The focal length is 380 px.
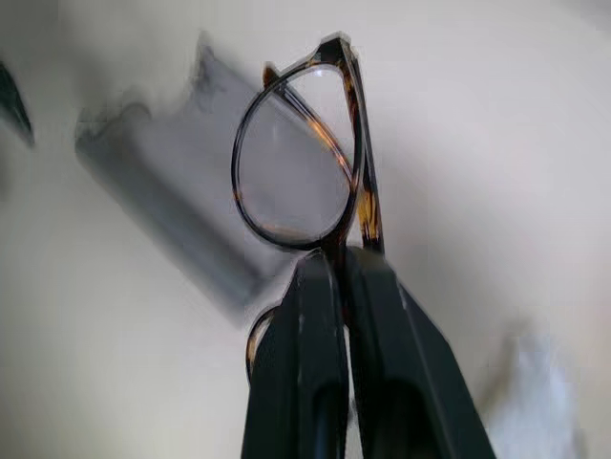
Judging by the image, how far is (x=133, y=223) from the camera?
245 mm

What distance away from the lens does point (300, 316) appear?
0.220ft

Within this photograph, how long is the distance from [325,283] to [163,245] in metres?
0.19

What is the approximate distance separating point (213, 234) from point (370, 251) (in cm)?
17.1

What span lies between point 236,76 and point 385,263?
0.22 m

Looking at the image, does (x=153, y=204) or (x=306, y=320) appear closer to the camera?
(x=306, y=320)

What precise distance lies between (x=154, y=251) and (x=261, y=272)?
69 millimetres

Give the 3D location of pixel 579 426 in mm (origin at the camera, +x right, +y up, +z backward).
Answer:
(155, -112, -209)

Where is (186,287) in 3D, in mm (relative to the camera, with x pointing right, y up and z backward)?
(-71, -37, -232)

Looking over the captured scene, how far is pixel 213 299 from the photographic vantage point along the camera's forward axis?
0.23 metres

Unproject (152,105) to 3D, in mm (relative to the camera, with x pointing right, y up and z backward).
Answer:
(-111, 89, -279)

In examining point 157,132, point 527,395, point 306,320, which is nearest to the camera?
point 306,320

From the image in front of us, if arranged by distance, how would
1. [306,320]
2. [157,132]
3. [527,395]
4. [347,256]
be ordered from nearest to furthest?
[306,320] → [347,256] → [527,395] → [157,132]

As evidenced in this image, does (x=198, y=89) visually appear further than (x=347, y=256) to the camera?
Yes

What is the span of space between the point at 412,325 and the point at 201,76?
0.845 ft

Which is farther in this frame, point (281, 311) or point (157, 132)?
point (157, 132)

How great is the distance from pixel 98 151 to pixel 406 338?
26.3 centimetres

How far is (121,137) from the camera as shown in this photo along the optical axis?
0.876 ft

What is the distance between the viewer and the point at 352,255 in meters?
0.09

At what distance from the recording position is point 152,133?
0.887ft

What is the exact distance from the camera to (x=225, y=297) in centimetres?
23.1

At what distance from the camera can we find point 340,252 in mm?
97

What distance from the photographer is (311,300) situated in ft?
0.23
